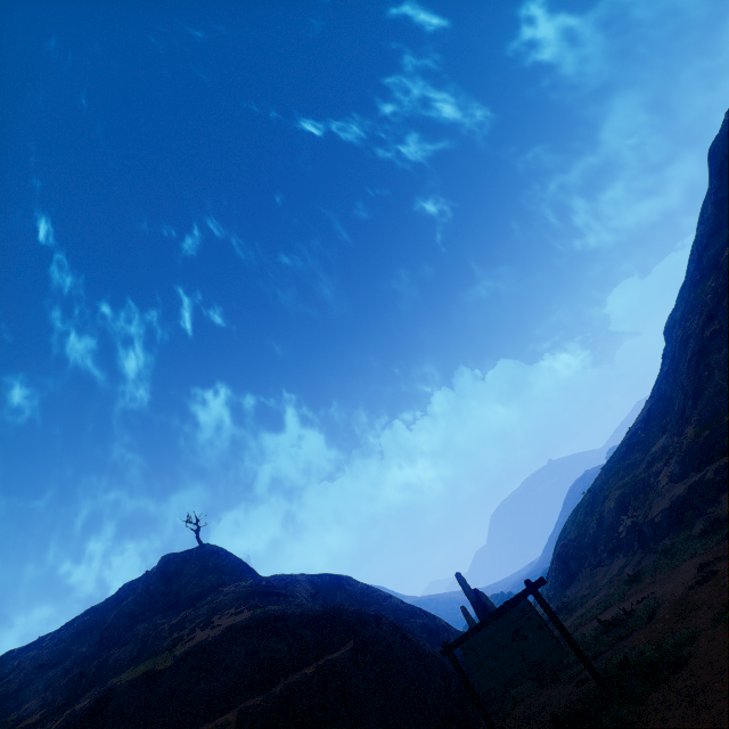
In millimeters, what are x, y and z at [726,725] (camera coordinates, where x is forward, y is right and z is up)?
(4340, 4306, -4292)

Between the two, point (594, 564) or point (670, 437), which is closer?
point (670, 437)

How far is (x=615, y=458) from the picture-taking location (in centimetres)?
4097

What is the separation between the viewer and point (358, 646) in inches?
516

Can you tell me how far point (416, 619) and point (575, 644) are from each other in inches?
1085

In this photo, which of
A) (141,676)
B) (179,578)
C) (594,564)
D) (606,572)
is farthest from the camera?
(179,578)

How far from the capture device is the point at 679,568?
13477 mm

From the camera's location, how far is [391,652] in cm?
1331

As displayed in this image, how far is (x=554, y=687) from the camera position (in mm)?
10133

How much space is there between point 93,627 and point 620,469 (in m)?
51.1

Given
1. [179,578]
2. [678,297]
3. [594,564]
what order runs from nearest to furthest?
[594,564] → [179,578] → [678,297]

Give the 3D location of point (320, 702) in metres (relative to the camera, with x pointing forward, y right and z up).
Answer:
(10.34, -1.24, -9.58)

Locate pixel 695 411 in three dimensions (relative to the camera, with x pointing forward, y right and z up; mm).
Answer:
(23453, 21291, -3042)

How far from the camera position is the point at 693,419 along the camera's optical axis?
2305cm

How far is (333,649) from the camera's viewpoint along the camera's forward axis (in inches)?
543

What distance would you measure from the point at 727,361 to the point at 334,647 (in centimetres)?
2624

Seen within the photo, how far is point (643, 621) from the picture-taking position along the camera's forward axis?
10.1 meters

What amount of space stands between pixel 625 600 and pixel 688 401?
55.3 ft

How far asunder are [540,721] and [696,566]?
7.82 metres

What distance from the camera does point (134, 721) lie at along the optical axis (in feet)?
38.1

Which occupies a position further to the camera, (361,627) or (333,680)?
(361,627)

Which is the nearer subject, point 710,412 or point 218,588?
point 710,412

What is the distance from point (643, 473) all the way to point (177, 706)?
34462 mm
